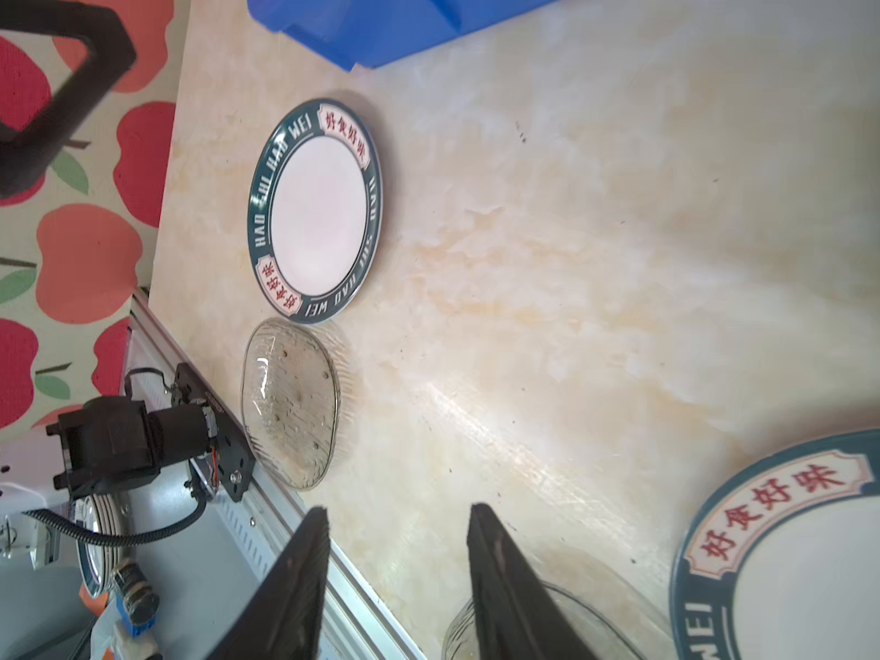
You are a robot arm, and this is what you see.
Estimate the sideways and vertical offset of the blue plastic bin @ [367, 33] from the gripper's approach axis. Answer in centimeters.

1.7 centimeters to the left / 13.5 centimeters up

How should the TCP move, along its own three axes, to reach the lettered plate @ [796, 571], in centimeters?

16.9 centimeters to the right / 7.3 centimeters down / 3.0 centimeters forward

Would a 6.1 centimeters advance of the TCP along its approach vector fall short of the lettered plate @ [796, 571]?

no

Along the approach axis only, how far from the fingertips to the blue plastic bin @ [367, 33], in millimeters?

238 millimeters

